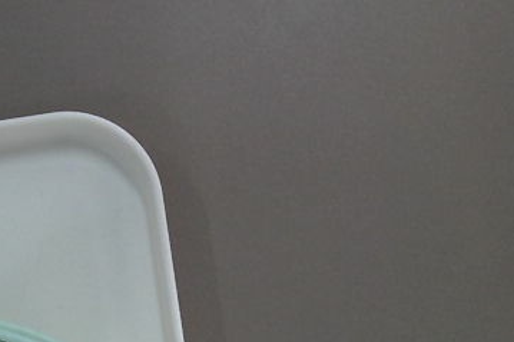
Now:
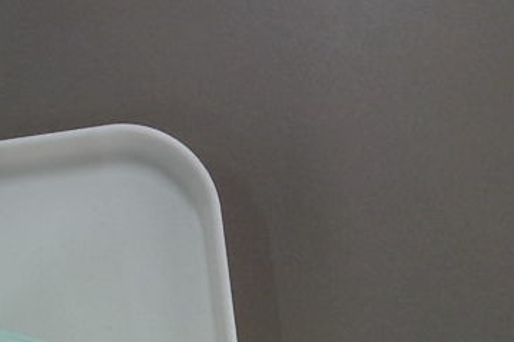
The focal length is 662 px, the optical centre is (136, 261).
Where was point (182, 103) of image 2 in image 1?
[123, 92]
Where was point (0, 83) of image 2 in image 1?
out of view
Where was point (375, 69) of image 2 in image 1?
[302, 59]
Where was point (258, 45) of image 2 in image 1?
[193, 36]
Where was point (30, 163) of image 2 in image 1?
out of view
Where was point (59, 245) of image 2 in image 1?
[8, 229]
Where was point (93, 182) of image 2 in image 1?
[40, 168]
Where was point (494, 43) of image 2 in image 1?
[408, 36]
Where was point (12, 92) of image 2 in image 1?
out of view
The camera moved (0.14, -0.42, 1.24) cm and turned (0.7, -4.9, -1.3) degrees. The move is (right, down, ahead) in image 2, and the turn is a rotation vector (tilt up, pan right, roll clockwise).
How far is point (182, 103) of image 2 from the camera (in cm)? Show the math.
In image 1: (123, 92)
Lens distortion: small
Without the rotation = (123, 92) rotated by (-0.7, 4.9, 1.3) degrees = (183, 101)
Shift in y = 101 - 103 = -2 px, too small to triangulate
Depth by eye ≈ 24.1 cm
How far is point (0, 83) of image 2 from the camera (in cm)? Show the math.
In image 1: out of view, so can't triangulate
Depth by eye ≈ 24.8 cm
